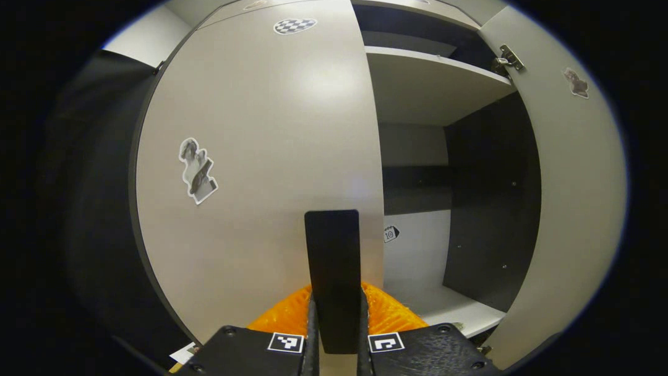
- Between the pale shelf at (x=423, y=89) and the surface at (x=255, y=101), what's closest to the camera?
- I'd say the surface at (x=255, y=101).
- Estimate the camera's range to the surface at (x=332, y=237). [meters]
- Roughly 0.113 m.
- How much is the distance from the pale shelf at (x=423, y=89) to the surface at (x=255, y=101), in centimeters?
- Best guess: 23.6 cm.
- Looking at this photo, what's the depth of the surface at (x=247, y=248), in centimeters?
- About 14.4 cm.
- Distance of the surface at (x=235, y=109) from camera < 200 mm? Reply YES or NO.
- YES
